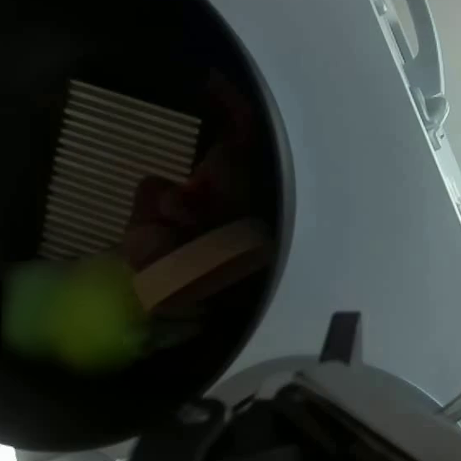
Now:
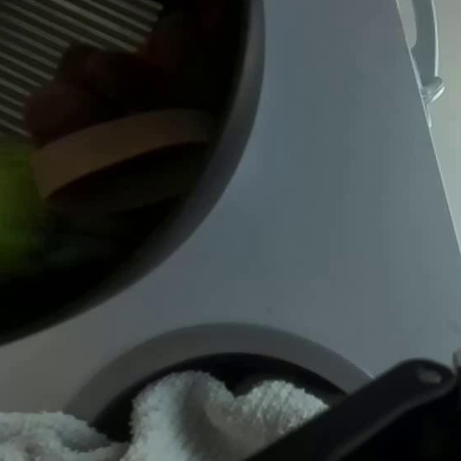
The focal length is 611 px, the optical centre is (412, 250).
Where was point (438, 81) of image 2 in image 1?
[442, 102]
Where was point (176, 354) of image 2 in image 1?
[260, 381]
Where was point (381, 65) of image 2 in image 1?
[389, 121]
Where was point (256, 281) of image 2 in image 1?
[314, 317]
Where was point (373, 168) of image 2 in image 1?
[395, 212]
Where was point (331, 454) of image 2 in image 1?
on the gripper
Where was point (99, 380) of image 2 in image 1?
hidden
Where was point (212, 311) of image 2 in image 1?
[282, 344]
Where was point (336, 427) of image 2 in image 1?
on the gripper
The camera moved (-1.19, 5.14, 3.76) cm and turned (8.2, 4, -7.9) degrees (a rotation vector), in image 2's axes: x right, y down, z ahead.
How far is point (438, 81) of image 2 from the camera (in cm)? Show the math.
In image 1: (442, 102)
Lens distortion: small
Without the rotation = (442, 102) rotated by (-8.2, -4, 7.9) degrees = (413, 194)
Parallax in y = 194 - 81 = 113 px
Pixels from centre = 194 - 250 = -56 px
Depth = (focal length · move down - pixels from centre · move ahead) / parallax = (611 · 5.14 - (-56) · 3.76) / 113 = (3140.54 - (-210.56)) / 113 = 3351.1 / 113 = 29.7 cm
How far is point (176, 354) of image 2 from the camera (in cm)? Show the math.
In image 1: (260, 381)
Lens distortion: small
Without the rotation = (260, 381) rotated by (-8.2, -4, 7.9) degrees = (183, 453)
Parallax in y = 453 - 354 = 99 px
Pixels from centre = 453 - 250 = 203 px
Depth = (focal length · move down - pixels from centre · move ahead) / parallax = (611 · 5.14 - 203 · 3.76) / 99 = (3140.54 - 763.28) / 99 = 2377.26 / 99 = 24.0 cm
